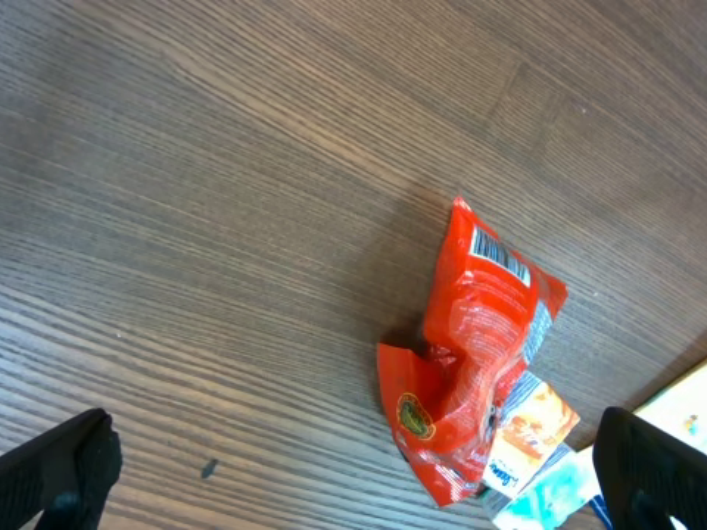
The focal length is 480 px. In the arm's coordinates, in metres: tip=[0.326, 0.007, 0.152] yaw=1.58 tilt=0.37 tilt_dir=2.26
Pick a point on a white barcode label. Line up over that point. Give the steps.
White barcode label: at (489, 249)
Going straight down, the gripper lands at: (263, 261)
Error right in the picture ≈ 0.113 m
Error up in the picture ≈ 0.008 m
Picture right, in the arm's axes = (cos(yaw), sin(yaw)) = (cos(1.58), sin(1.58)) = (-0.009, 1.000)
Picture up, in the arm's axes = (-sin(yaw), cos(yaw)) = (-1.000, -0.009)
Move = error right × picture right + error up × picture up = 0.113 × (-0.009, 1.000) + 0.008 × (-1.000, -0.009) = (-0.009, 0.113) m
New position = tip + move = (0.326, 0.007) + (-0.009, 0.113) = (0.317, 0.120) m
Length of the move = √((-0.009)² + 0.113²) = 0.113 m
Already lined up (within 0.02 m)? 0.113 ≥ 0.02, so no
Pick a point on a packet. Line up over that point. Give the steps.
Packet: at (495, 299)
Going straight down, the gripper lands at: (263, 261)
Error right in the picture ≈ 0.111 m
Error up in the picture ≈ -0.016 m
Picture right, in the arm's axes = (cos(yaw), sin(yaw)) = (cos(1.58), sin(1.58)) = (-0.009, 1.000)
Picture up, in the arm's axes = (-sin(yaw), cos(yaw)) = (-1.000, -0.009)
Move = error right × picture right + error up × picture up = 0.111 × (-0.009, 1.000) + (-0.016) × (-1.000, -0.009) = (0.015, 0.111) m
New position = tip + move = (0.326, 0.007) + (0.015, 0.111) = (0.341, 0.118) m
Length of the move = √(0.015² + 0.111²) = 0.112 m
Already lined up (within 0.02 m)? 0.112 ≥ 0.02, so no
